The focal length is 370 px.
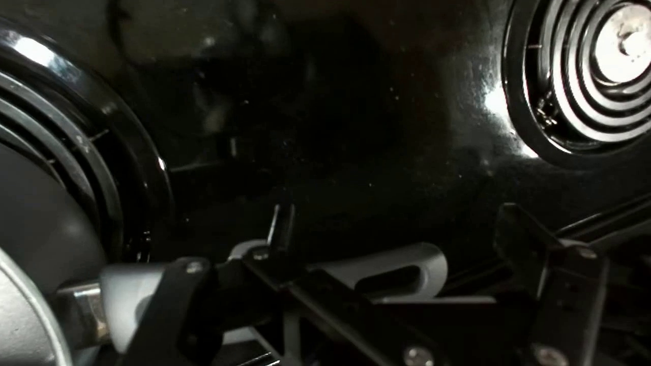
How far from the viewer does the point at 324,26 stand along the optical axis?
22.8cm

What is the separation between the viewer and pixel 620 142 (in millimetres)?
313

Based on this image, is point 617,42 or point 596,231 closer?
point 617,42

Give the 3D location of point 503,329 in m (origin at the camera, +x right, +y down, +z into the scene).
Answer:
(0.040, 0.033, 0.085)

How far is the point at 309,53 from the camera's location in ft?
0.76

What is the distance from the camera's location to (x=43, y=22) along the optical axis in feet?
0.63

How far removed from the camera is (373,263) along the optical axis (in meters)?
0.17

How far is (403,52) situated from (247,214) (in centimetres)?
14.9

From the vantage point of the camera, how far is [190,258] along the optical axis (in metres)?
0.11

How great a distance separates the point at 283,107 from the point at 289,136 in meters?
0.02

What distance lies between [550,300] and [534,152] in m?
0.24

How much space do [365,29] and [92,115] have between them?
0.548ft

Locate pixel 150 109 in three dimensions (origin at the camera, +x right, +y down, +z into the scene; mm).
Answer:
(-103, -43, 217)

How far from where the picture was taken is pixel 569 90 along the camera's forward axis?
282 mm

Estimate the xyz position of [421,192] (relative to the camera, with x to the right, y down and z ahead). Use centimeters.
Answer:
(7.0, 0.7, 28.0)

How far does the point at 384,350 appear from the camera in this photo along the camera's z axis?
7.0cm

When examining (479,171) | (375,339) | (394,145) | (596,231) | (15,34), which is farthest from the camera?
(596,231)

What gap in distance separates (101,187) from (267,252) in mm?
147

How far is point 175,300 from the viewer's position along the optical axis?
9.3 centimetres

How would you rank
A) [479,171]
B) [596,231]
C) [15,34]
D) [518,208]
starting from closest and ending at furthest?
[518,208]
[15,34]
[479,171]
[596,231]

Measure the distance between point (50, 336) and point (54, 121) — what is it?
0.12 m

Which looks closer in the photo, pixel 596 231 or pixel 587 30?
pixel 587 30

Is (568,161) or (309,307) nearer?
(309,307)
